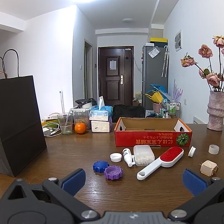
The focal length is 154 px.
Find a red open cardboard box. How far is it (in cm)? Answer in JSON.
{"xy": [153, 136], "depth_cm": 62.8}
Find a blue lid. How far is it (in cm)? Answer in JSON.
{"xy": [101, 166], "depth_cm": 46.8}
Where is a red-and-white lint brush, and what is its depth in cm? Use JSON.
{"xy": [161, 162], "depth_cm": 49.1}
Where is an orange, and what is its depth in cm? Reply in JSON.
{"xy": [80, 128], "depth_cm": 77.3}
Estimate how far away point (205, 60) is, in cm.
143.5
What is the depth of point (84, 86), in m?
3.59
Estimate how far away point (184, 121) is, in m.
2.23
